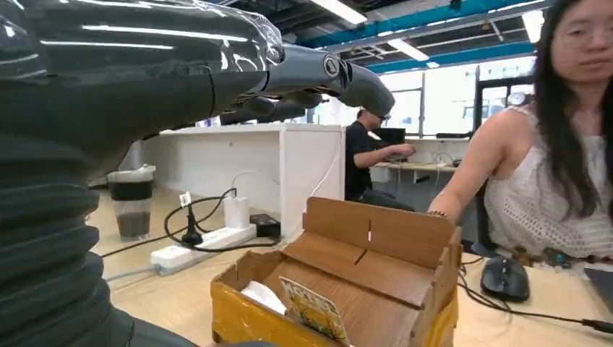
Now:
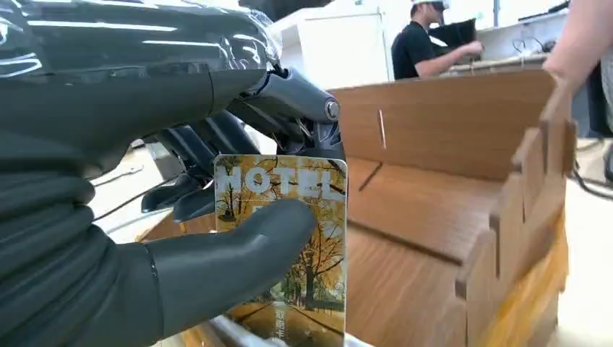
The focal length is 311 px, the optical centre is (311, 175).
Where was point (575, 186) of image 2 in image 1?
[463, 290]
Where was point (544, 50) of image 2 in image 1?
[454, 165]
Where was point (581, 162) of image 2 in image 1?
[468, 272]
